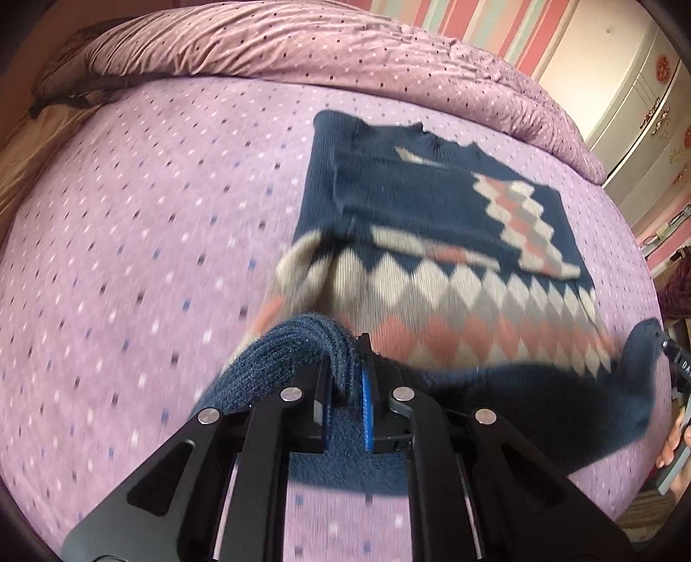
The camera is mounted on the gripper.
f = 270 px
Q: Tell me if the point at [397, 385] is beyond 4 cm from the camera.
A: Yes
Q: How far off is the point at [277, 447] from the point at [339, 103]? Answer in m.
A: Around 0.528 m
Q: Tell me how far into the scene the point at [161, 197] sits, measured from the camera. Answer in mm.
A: Around 255 mm
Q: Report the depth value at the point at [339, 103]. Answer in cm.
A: Around 43.0 cm
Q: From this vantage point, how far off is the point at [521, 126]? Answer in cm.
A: Around 53.4 cm
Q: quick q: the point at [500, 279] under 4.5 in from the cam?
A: No
